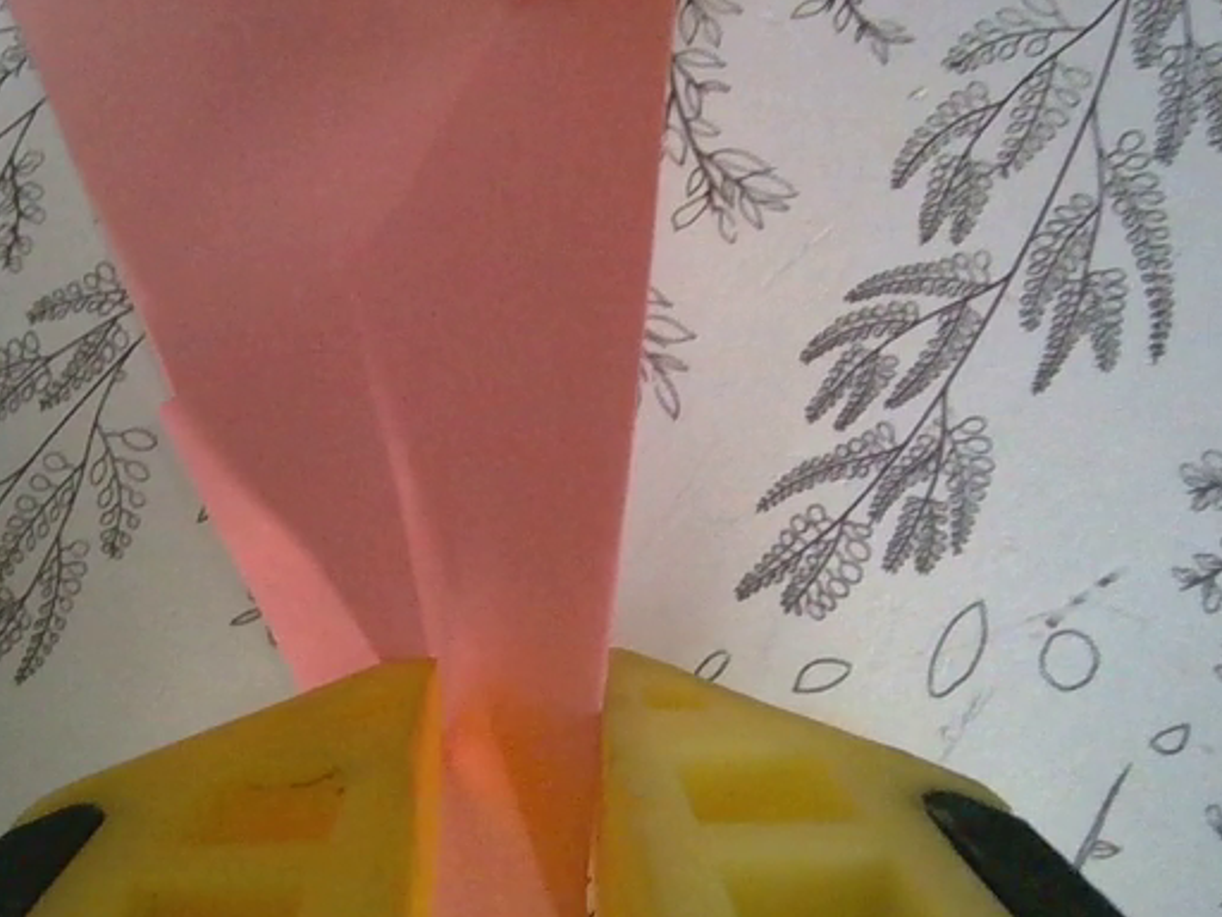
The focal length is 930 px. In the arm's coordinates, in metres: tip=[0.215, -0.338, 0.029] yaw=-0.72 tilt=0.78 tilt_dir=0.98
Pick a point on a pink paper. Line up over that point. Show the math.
Pink paper: pixel (371, 165)
Going straight down, the gripper lands at: (515, 698)
Error right in the picture ≈ -0.017 m
Error up in the picture ≈ 0.065 m
Picture right, in the arm's axes = (cos(yaw), sin(yaw)) = (cos(-0.72), sin(-0.72)) = (0.752, -0.659)
Picture up, in the arm's axes = (-sin(yaw), cos(yaw)) = (0.659, 0.752)
Move = error right × picture right + error up × picture up = -0.017 × (0.752, -0.659) + 0.065 × (0.659, 0.752) = (0.030, 0.060) m
New position = tip + move = (0.215, -0.338) + (0.030, 0.060) = (0.245, -0.278) m
Distance to move = √(0.030² + 0.060²) = 0.067 m
Lined up before the move (within 0.02 m)? 0.067 ≥ 0.02, so no
